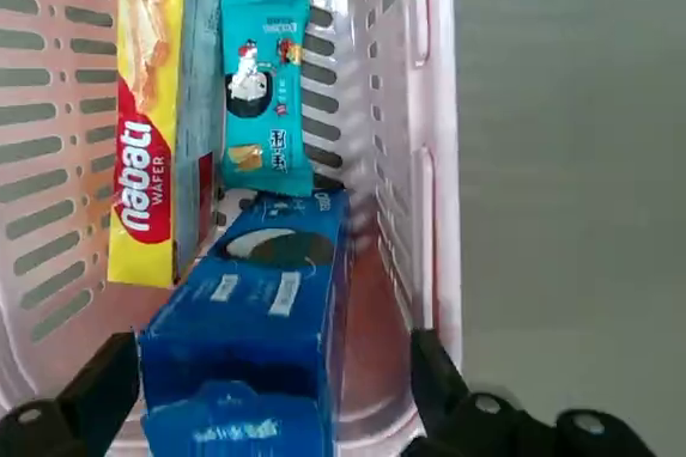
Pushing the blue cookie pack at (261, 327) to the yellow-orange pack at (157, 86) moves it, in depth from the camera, farther
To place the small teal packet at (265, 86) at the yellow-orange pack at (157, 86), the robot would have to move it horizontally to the left in the image.
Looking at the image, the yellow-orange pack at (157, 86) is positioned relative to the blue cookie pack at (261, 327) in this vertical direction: up.
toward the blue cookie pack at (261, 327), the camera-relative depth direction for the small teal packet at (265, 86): closer
